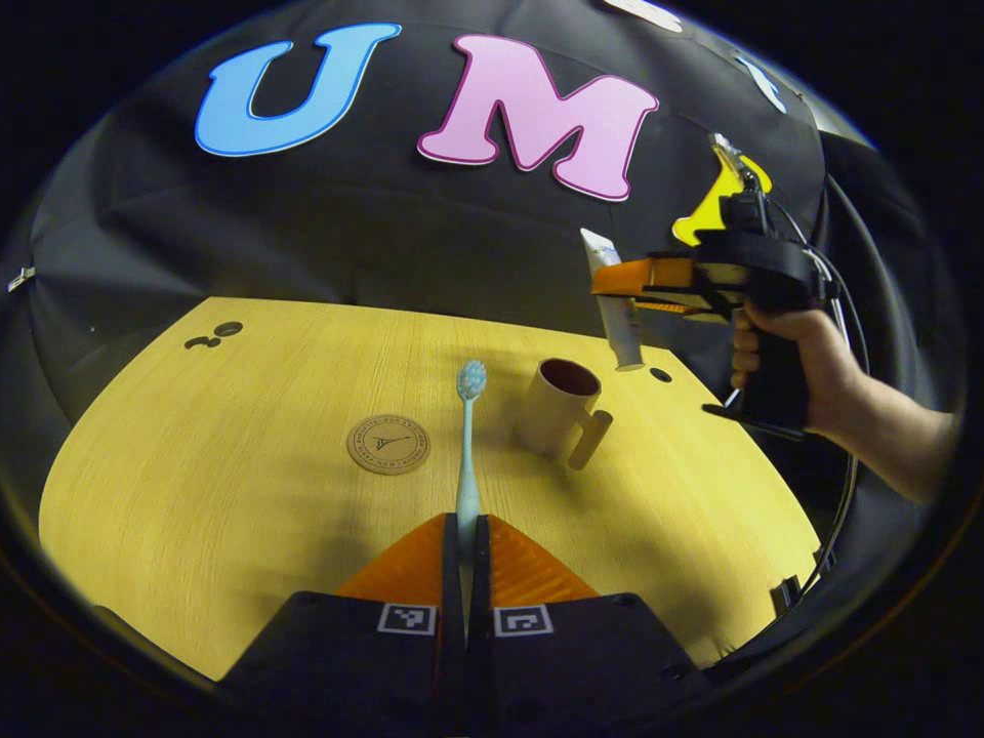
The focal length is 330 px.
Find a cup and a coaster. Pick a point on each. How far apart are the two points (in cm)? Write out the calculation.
Cup: at (561, 408), depth ≈ 32.1 cm
Coaster: at (388, 444), depth ≈ 33.1 cm
Gap across the image ≈ 18.2 cm
Depth gap = 33.1 - 32.1 = 1.0 cm
Total distance = sqrt(gap across the image^2 + depth gap^2) = sqrt(18.2^2 + 1.0^2) = 18.2 cm
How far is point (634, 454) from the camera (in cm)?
37.7
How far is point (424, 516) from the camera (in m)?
0.27
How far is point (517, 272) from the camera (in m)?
0.56
